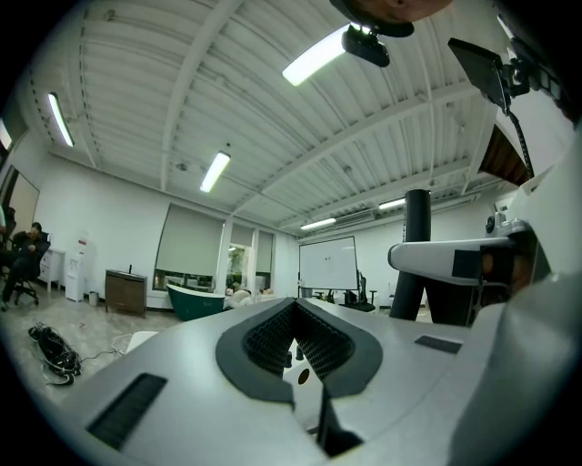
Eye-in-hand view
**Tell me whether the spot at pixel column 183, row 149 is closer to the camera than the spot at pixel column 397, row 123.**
no

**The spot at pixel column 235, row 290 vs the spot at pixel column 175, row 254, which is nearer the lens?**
spot at pixel column 175, row 254

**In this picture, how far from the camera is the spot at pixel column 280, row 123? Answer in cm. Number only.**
149

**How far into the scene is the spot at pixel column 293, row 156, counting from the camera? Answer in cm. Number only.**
205

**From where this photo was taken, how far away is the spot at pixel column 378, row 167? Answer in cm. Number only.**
214

